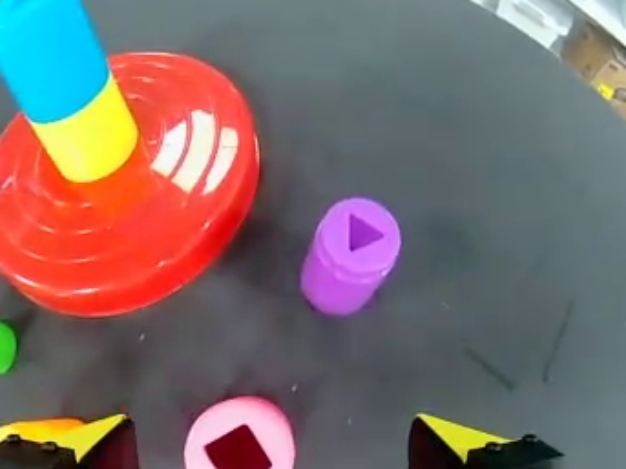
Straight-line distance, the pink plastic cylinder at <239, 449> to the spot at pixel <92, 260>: 4 inches.
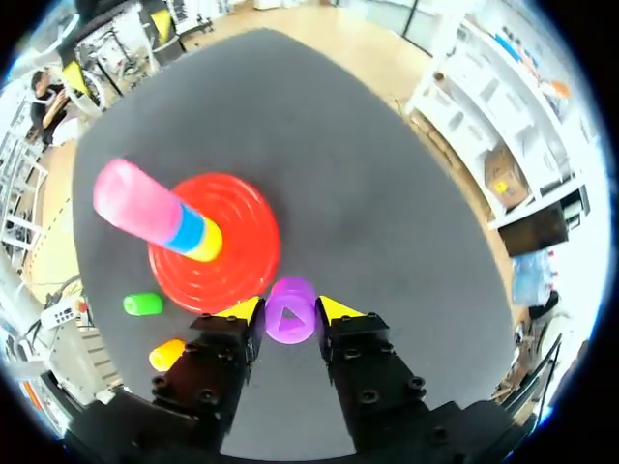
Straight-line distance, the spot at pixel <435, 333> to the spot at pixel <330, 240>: 9 inches.
